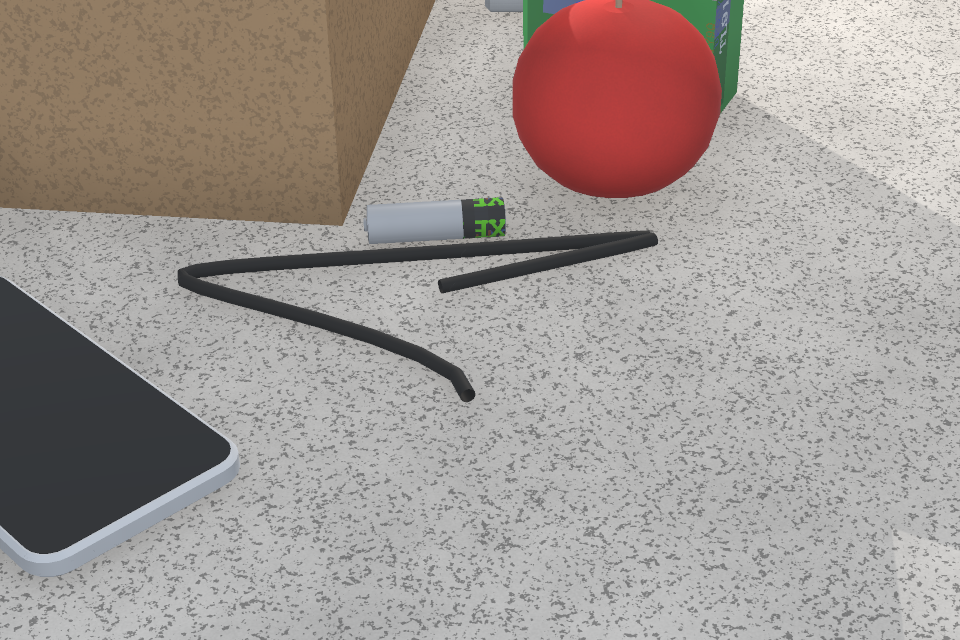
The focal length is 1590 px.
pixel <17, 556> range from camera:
434 millimetres
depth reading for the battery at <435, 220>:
571 millimetres
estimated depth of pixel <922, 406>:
491 millimetres
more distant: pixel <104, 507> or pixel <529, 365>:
pixel <529, 365>
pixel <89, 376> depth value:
499 millimetres
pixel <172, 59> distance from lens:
562 millimetres
